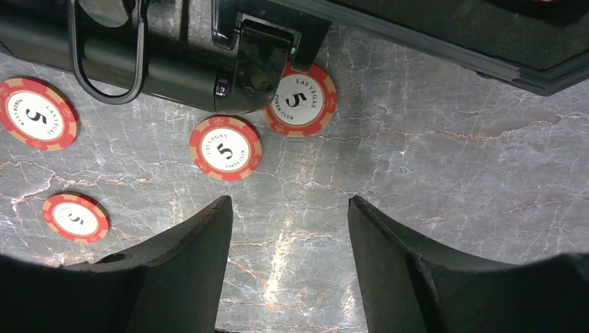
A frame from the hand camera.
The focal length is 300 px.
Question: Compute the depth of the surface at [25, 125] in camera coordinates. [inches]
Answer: About 6.2in.

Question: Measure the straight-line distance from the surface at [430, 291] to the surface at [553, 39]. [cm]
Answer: Best guess: 8.9cm.

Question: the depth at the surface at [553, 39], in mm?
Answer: Somewhere near 92mm.

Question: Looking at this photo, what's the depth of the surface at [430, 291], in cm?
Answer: Roughly 6.1cm.

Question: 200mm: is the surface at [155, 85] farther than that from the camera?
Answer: Nope

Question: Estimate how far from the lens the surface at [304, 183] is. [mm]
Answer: Estimated at 180mm.

